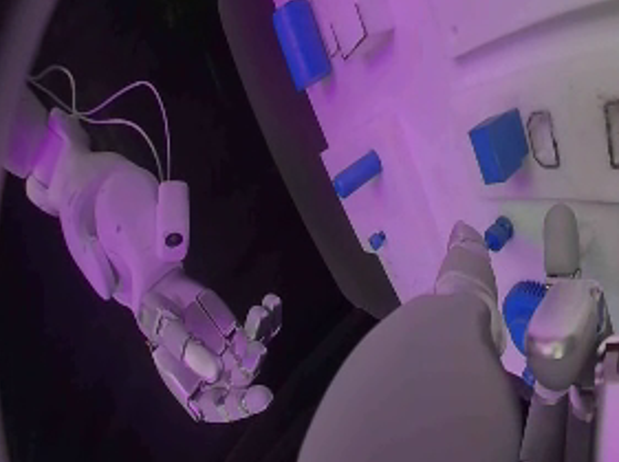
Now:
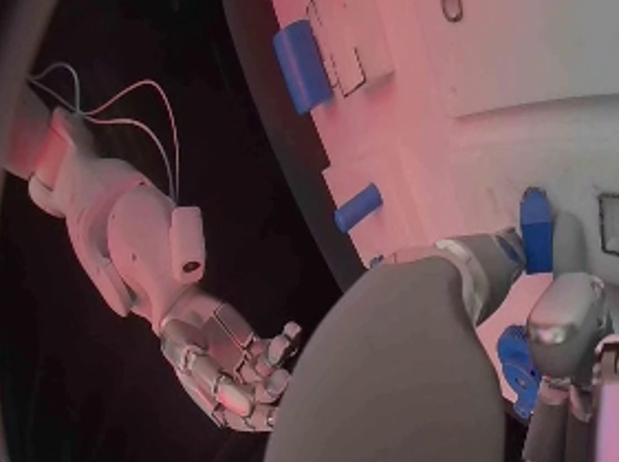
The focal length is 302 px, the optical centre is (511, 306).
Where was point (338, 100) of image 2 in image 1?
[336, 68]
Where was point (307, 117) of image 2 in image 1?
[303, 96]
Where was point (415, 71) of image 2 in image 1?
[415, 22]
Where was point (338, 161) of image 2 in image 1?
[335, 136]
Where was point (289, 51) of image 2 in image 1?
[288, 26]
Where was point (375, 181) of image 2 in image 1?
[375, 147]
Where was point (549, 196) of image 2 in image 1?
[554, 118]
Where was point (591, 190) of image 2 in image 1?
[596, 101]
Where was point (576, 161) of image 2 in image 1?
[579, 74]
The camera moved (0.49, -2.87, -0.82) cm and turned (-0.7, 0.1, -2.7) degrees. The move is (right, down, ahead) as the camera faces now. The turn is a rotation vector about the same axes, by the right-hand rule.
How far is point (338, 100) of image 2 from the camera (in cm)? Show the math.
In image 1: (336, 68)
Lens distortion: too large to triangulate
Estimated depth ~ 20.6 cm
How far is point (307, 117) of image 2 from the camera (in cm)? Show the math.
In image 1: (303, 96)
Lens distortion: too large to triangulate
Estimated depth ~ 26.3 cm
